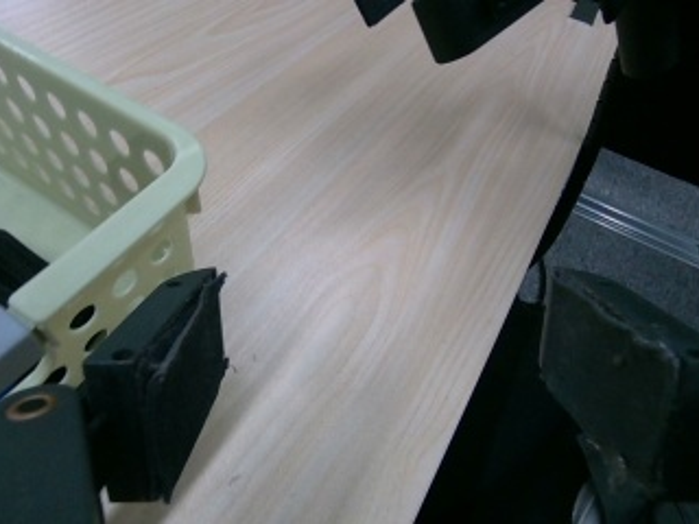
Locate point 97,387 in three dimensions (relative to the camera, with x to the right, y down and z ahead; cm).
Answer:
(-3.2, 1.6, 6.0)

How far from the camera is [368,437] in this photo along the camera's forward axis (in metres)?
0.18

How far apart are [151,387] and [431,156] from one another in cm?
24.4

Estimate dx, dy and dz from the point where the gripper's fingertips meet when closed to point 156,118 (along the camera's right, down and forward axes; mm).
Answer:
(-66, -50, 27)

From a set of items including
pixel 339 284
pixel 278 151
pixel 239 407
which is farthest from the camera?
pixel 278 151

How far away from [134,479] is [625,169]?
5.474 feet

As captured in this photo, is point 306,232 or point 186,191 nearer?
point 186,191

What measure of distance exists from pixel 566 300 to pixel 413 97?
0.847 ft

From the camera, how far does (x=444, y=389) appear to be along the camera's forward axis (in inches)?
7.56

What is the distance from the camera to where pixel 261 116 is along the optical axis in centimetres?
28.2

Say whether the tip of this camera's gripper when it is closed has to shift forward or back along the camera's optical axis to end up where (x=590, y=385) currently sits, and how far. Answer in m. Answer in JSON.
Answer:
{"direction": "back", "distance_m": 0.034}

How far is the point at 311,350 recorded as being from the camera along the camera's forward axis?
19.5 centimetres

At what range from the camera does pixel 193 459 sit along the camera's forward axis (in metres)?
0.16

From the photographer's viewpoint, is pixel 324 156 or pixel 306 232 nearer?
pixel 306 232

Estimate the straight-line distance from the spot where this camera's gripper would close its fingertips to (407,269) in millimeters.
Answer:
115

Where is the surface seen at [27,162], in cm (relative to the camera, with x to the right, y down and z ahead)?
(-14.1, -4.3, 20.4)

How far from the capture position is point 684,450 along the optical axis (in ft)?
0.21

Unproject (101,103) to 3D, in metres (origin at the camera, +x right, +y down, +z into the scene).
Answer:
(-0.077, -0.049, 0.145)

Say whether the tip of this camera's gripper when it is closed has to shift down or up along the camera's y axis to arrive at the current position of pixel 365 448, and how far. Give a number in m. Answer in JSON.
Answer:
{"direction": "down", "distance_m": 0.061}

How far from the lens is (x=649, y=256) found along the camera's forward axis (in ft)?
4.05

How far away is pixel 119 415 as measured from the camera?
0.198 ft

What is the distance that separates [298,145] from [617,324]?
22.4cm

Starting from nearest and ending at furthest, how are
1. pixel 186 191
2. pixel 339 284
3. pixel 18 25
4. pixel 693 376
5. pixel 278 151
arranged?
pixel 693 376, pixel 186 191, pixel 339 284, pixel 278 151, pixel 18 25

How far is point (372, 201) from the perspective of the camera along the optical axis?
0.25 meters

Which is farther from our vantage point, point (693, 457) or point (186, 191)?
point (186, 191)

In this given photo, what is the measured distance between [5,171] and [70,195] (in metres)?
0.05

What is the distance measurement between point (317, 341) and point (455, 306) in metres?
0.07
